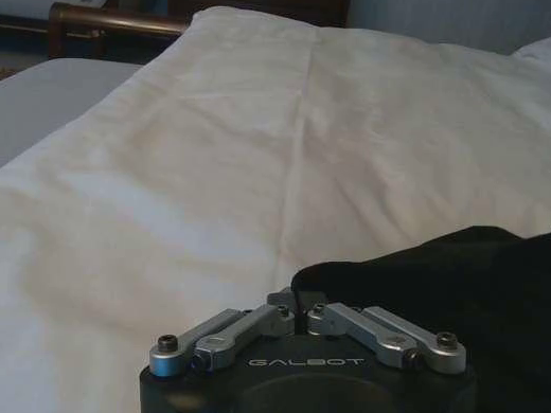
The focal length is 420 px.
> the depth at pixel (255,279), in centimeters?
28.4 centimeters
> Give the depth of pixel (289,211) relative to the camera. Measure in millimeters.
348 millimeters
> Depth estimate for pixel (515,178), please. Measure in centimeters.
48.2 centimeters
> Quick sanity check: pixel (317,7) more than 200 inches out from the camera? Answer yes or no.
no
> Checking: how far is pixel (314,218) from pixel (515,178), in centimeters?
28.3 centimeters
